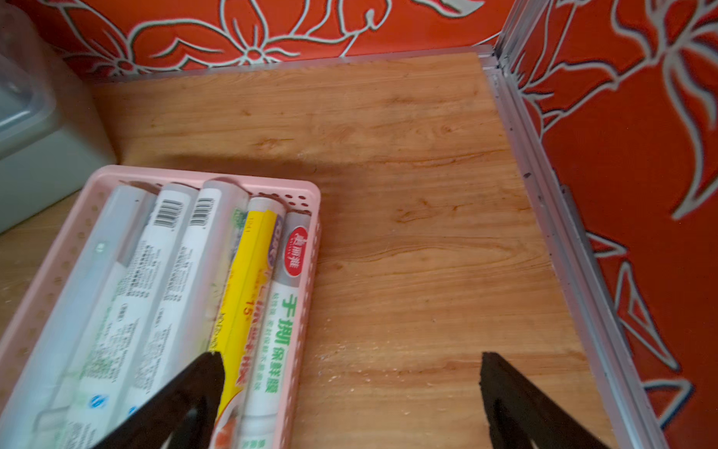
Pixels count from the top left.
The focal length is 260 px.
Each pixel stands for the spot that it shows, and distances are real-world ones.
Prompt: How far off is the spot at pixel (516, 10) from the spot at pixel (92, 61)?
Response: roughly 0.743 m

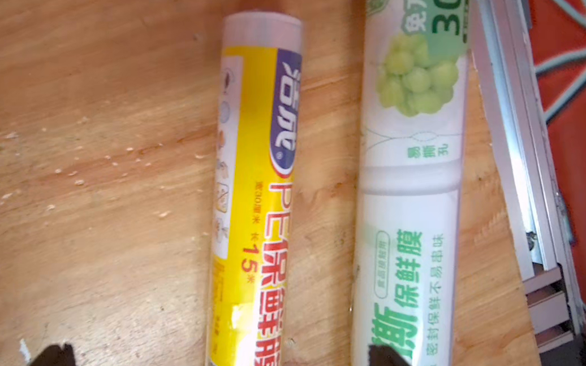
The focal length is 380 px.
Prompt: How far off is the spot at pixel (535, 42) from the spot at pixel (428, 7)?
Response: roughly 0.176 m

